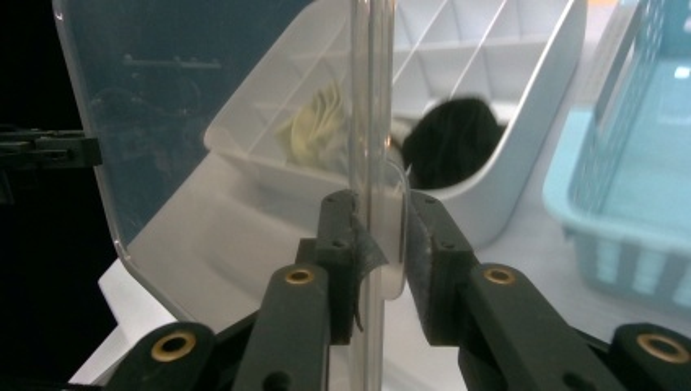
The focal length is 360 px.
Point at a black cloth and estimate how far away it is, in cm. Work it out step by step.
Pixel: (450, 144)
Edge pixels: (410, 167), (493, 116)
Size in pixels = √((493 - 410)² + (167 - 116)²) = 97 px
Actual size ≈ 5.8 cm
Distance from the camera = focal length · actual size / size in pixels = 360 · 5.8 / 97 = 21.5 cm
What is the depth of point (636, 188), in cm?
21.6
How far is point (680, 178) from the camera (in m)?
0.208
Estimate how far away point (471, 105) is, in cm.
21.7
